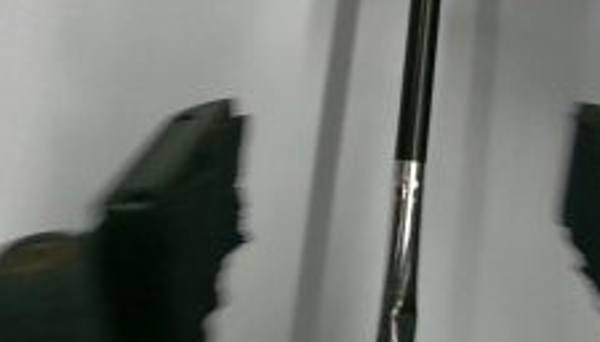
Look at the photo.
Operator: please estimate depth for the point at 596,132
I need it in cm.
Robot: 8.8 cm
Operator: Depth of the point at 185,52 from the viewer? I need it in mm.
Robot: 204 mm
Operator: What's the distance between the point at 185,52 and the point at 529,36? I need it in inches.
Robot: 4.8 in
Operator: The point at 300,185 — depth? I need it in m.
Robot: 0.198 m
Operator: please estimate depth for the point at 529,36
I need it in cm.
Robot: 19.4 cm
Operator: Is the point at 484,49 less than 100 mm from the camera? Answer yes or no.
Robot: No
